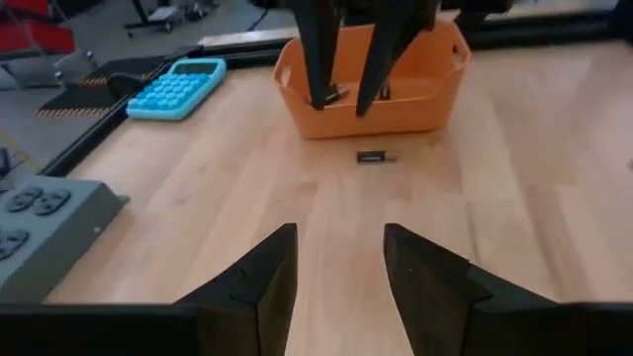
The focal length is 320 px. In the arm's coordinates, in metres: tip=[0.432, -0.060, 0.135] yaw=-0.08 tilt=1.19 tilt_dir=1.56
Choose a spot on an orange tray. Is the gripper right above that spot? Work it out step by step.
Orange tray: pixel (420, 107)
Where the gripper would land: below the picture
Error right in the picture ≈ 0.082 m
Error up in the picture ≈ 0.232 m
Picture right, in the arm's axes = (cos(yaw), sin(yaw)) = (cos(-0.08), sin(-0.08)) = (0.997, -0.080)
Picture up, in the arm's axes = (-sin(yaw), cos(yaw)) = (0.080, 0.997)
Move = error right × picture right + error up × picture up = 0.082 × (0.997, -0.080) + 0.232 × (0.080, 0.997) = (0.100, 0.225) m
New position = tip + move = (0.432, -0.060) + (0.100, 0.225) = (0.532, 0.165) m
Distance to move = √(0.100² + 0.225²) = 0.246 m
Lined up (within 0.02 m)? 0.246 ≥ 0.02, so no
